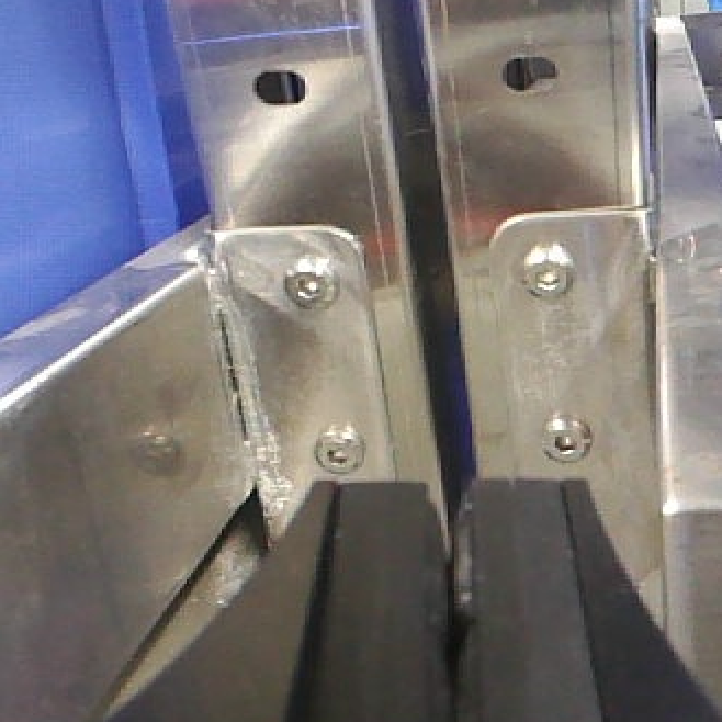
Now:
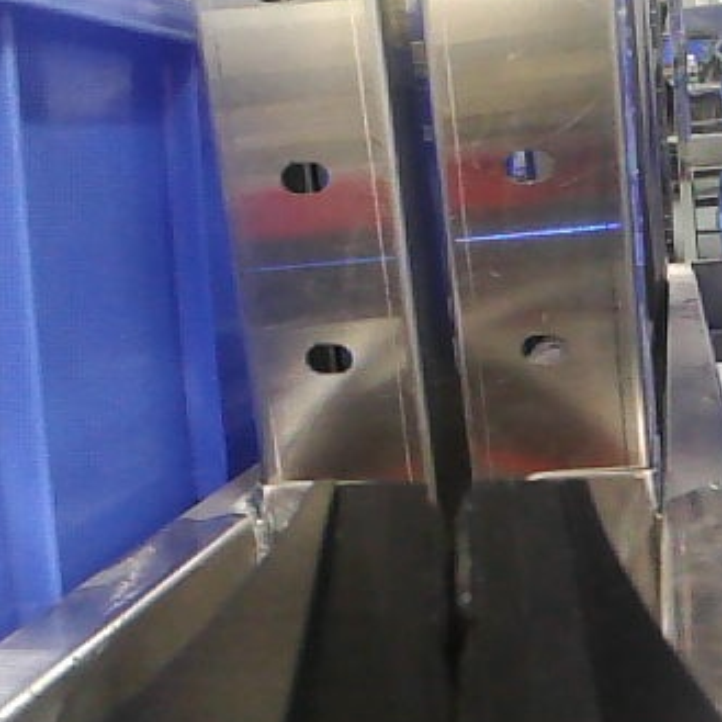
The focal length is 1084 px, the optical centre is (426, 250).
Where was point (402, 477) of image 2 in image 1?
[368, 222]
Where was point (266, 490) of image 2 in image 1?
[218, 238]
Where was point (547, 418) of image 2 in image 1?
[530, 155]
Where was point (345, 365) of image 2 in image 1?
[300, 95]
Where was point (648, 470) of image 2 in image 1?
[642, 210]
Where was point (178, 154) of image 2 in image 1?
out of view
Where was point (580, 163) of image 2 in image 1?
out of view
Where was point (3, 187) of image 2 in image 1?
out of view
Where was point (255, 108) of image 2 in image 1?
out of view
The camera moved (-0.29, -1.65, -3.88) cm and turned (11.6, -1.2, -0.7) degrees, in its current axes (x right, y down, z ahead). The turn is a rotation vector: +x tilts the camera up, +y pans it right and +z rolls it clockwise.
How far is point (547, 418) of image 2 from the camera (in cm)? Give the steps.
Match in image 1: (530, 155)
Lens distortion: small
Corrected for the turn = (530, 155) rotated by (-11.6, 1.2, 0.7) degrees = (553, 377)
Shift in y = 377 - 418 = -41 px
Pixels from centre = 377 - 250 = 127 px
Depth = (focal length * move down - pixels from centre * move ahead) / shift = (1084 * (-1.65) - 127 * (-3.88)) / (-41) = (-1788.6 - (-492.76)) / (-41) = -1295.84 / (-41) = 31.6 cm
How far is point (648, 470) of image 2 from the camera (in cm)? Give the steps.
Match in image 1: (642, 210)
Lens distortion: small
Corrected for the turn = (642, 210) rotated by (-11.6, 1.2, 0.7) degrees = (668, 434)
Shift in y = 434 - 470 = -36 px
Pixels from centre = 434 - 250 = 184 px
Depth = (focal length * move down - pixels from centre * move ahead) / shift = (1084 * (-1.65) - 184 * (-3.88)) / (-36) = (-1788.6 - (-713.92)) / (-36) = -1074.68 / (-36) = 29.9 cm
